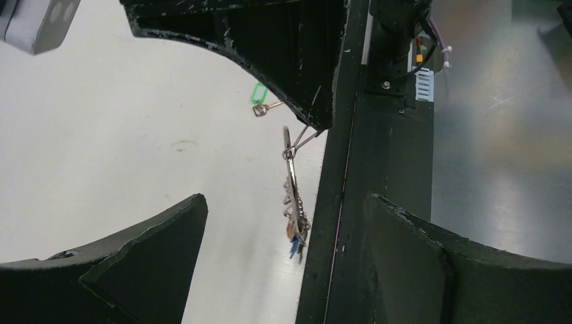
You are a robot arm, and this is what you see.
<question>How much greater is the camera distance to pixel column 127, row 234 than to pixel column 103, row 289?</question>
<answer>24 millimetres</answer>
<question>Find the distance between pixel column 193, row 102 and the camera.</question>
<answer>515 millimetres</answer>
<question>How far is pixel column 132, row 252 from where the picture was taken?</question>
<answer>79 millimetres</answer>
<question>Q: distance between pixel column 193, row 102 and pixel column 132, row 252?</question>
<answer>473 millimetres</answer>
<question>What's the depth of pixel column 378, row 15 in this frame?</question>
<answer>444 millimetres</answer>
